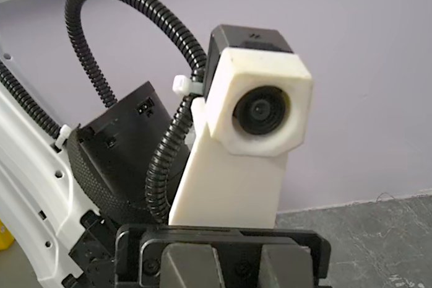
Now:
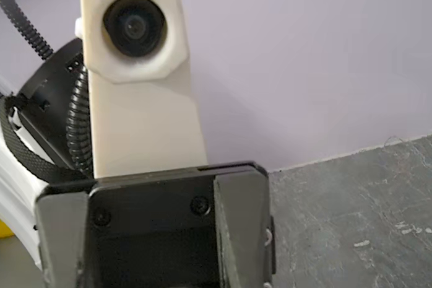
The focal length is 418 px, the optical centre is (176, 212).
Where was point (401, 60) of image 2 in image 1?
[400, 123]
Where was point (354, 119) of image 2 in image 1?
[352, 173]
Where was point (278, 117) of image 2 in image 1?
hidden
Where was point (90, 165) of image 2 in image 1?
moved
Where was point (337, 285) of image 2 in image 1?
out of view
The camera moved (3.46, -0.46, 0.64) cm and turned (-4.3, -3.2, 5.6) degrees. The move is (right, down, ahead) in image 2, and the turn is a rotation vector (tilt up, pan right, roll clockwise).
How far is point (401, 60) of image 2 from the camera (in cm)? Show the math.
In image 1: (400, 123)
Lens distortion: small, but non-square pixels can throw off triangulation
Depth ≈ 55.3 cm
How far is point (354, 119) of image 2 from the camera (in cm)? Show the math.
In image 1: (352, 173)
Lens distortion: small, but non-square pixels can throw off triangulation
Depth ≈ 60.6 cm
